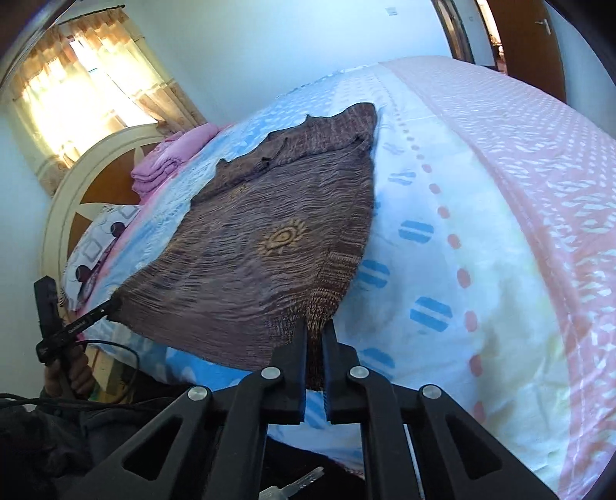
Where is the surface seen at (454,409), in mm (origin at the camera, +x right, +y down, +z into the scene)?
(45, 46, 53)

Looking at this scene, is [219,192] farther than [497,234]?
Yes

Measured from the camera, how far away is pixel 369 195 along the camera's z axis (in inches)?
8.69

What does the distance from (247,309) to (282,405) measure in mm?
144

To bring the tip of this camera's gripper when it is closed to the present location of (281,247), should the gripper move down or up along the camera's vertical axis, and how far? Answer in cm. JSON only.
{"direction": "up", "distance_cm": 5.2}

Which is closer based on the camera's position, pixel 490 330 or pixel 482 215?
pixel 490 330

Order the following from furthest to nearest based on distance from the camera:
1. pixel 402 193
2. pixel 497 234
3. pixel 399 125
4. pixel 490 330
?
pixel 399 125
pixel 402 193
pixel 497 234
pixel 490 330

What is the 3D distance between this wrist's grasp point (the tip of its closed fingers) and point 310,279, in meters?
0.059

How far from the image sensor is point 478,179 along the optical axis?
0.176 metres

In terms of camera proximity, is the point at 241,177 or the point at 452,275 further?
the point at 241,177

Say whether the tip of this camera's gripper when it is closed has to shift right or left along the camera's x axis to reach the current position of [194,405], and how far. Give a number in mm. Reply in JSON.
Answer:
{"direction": "left", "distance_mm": 38}

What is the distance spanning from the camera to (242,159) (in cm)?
49.2

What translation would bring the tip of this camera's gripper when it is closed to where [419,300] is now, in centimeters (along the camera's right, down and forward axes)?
(7.5, -1.0, 2.4)

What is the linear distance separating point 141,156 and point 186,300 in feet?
5.050

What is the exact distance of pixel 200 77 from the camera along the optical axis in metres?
1.684

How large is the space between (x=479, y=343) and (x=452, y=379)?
2.9 cm

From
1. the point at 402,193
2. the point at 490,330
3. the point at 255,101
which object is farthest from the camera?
the point at 255,101

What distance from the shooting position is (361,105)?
1.246 feet

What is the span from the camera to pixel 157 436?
0.044 m

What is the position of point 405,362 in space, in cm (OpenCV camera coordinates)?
(6.1, 6.5, 13.4)

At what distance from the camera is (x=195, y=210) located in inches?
17.67

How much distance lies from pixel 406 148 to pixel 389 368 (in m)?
0.251

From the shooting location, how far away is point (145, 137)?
45.58 inches

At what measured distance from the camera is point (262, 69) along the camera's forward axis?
165.8 centimetres

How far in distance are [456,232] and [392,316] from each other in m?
0.087

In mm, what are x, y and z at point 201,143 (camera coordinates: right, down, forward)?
(-660, -719, 1162)

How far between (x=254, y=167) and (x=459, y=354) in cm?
40.0
